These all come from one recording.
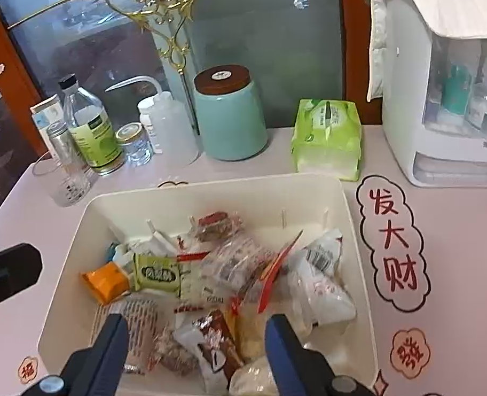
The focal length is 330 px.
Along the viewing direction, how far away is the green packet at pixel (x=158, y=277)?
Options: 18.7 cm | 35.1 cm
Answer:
35.1 cm
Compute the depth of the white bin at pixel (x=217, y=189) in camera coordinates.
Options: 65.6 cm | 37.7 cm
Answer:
37.7 cm
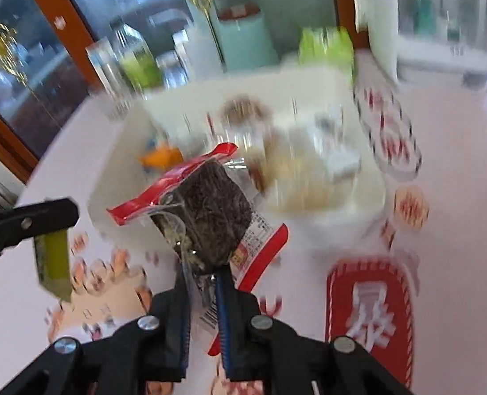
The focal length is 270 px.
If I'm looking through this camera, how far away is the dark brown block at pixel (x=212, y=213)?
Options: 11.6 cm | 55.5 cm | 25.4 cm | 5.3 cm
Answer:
11.6 cm
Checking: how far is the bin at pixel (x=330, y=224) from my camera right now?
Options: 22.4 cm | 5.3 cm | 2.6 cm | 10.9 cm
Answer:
22.4 cm
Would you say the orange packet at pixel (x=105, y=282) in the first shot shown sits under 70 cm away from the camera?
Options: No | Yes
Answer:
Yes
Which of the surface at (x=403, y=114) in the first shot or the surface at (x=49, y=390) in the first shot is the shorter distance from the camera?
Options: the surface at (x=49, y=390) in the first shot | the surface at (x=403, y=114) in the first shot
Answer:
the surface at (x=49, y=390) in the first shot
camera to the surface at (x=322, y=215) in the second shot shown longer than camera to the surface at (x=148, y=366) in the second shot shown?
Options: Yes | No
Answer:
Yes
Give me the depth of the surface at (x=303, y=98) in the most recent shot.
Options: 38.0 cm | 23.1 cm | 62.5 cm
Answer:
38.0 cm
